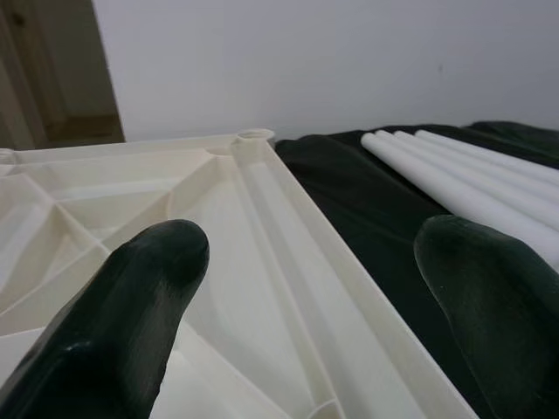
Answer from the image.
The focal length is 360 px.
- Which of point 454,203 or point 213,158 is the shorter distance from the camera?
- The nearer one is point 454,203.
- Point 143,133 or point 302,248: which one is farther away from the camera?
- It's point 143,133.
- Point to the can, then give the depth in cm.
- I don't see any can in this image.
